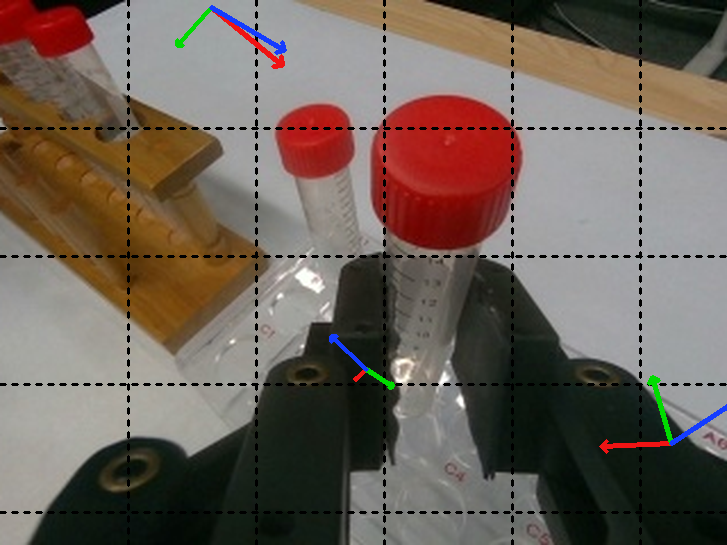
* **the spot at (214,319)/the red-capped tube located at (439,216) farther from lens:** the spot at (214,319)
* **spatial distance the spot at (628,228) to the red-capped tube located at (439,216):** 0.246 metres
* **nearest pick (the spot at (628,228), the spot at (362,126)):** the spot at (628,228)
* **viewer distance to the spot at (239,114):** 0.365 metres
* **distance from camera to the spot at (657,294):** 0.235 metres
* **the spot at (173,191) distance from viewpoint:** 0.199 metres
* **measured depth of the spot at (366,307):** 0.082 metres
